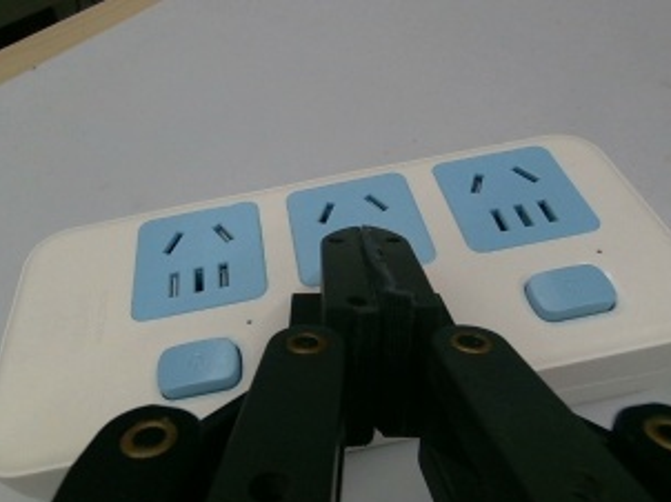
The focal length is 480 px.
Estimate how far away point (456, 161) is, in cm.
14.0
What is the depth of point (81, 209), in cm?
18.8
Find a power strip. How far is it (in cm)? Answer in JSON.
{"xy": [152, 307], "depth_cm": 11.9}
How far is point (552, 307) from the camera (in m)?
0.10
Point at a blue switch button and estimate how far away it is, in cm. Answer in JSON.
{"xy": [569, 294], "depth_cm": 10.7}
